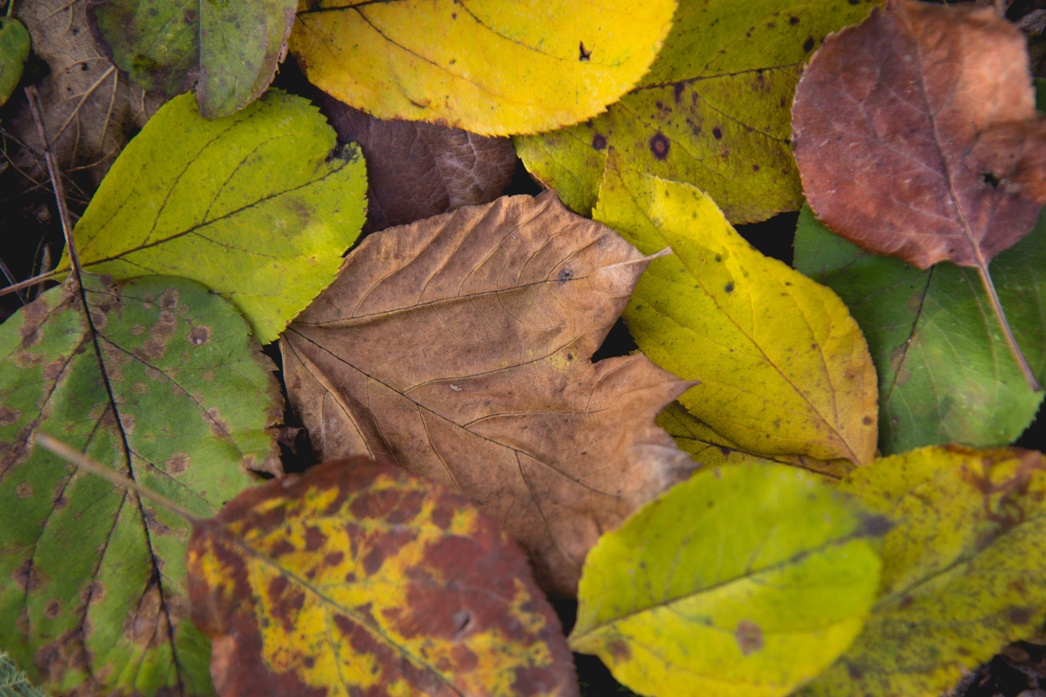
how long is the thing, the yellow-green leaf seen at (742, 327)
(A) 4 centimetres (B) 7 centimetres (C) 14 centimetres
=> B
